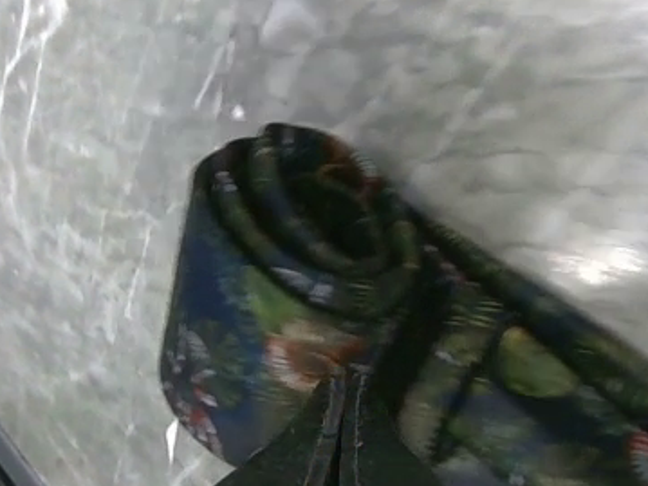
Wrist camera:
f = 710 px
Question: How far back from the lens is point (35, 60)? Roughly is fine.
Answer: 33cm

Question: How far back from the lens is point (204, 42)? Roughly is fine.
Answer: 24cm

Question: How far back from the lens is point (76, 120)? Roughly is fine.
Answer: 31cm

Question: How far back from the lens is point (31, 457)? Roughly is fine.
Answer: 41cm

Question: How far back from the lens is point (475, 26)? Roughly is fine.
Answer: 16cm

Question: How far back from the lens is point (495, 129)? Roughly is fine.
Answer: 16cm

Question: What's the camera depth reading for point (58, 347)? Roughly is fine.
Answer: 36cm

